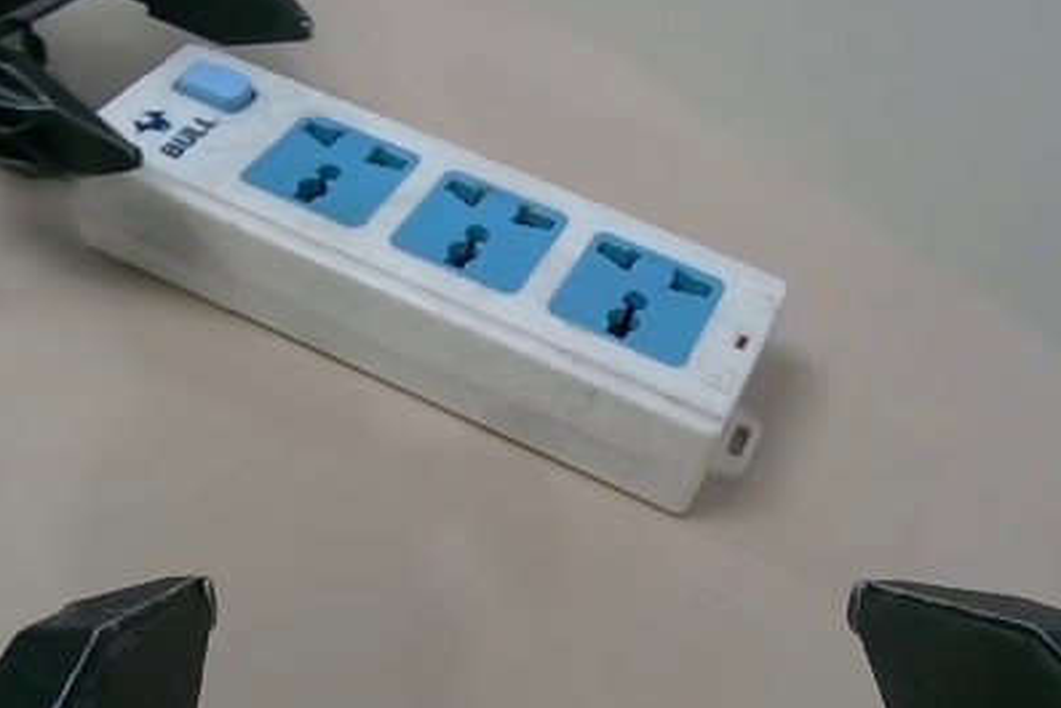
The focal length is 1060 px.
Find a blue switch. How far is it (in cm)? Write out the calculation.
Pixel: (217, 86)
Edges: (185, 72), (254, 101)
Size in the image = sqrt((254 - 185)**2 + (101 - 72)**2) = 75 px
Physical size ~ 2.0 cm
Depth = focal length * physical size / size in the image = 1060 * 2.0 / 75 = 28.3 cm
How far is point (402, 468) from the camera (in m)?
0.26
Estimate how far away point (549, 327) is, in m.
0.24
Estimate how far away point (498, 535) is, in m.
0.25
